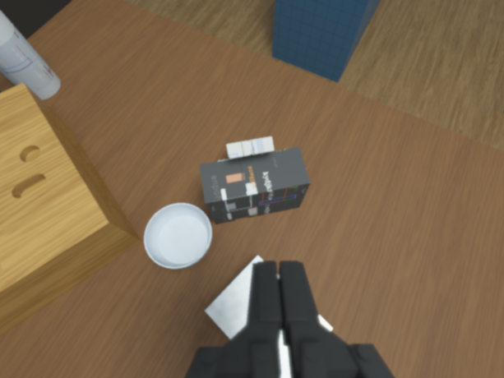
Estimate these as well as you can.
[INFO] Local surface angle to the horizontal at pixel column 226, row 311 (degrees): 0
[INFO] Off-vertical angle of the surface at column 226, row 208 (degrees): 0
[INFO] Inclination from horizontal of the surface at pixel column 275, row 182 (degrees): 0
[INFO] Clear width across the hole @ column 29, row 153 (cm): 1.9
